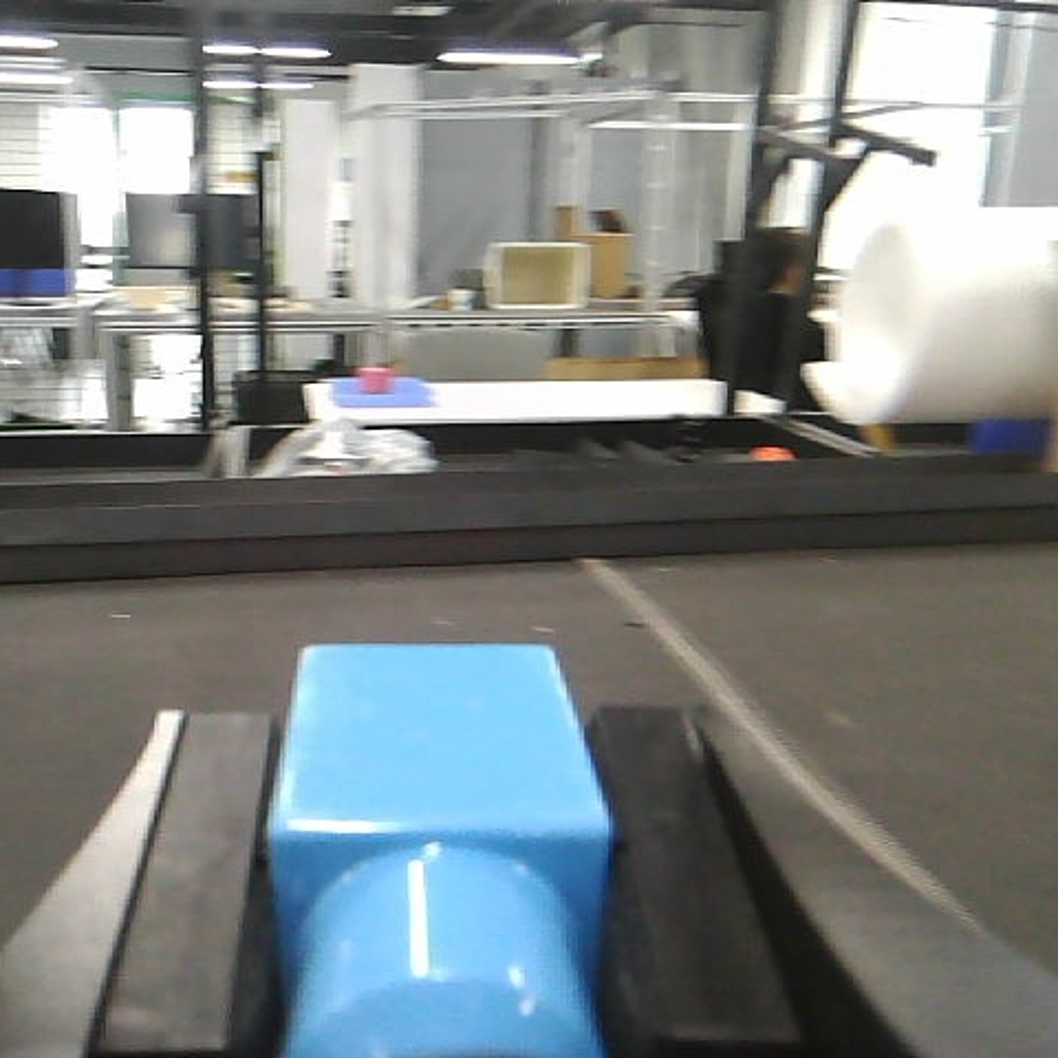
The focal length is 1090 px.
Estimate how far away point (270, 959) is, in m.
0.084
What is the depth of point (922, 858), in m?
0.650
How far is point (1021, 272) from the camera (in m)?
1.514
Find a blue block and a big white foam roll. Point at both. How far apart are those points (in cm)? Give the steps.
Blue block: at (441, 825), depth ≈ 8.7 cm
Big white foam roll: at (955, 325), depth ≈ 153.1 cm
Difference in the image plane ≈ 77.1 cm
Depth difference = 153.1 - 8.7 = 144.4 cm
Distance = √(difference in the image plane² + depth difference²) = √(77.1² + 144.4²) = 163.7 cm
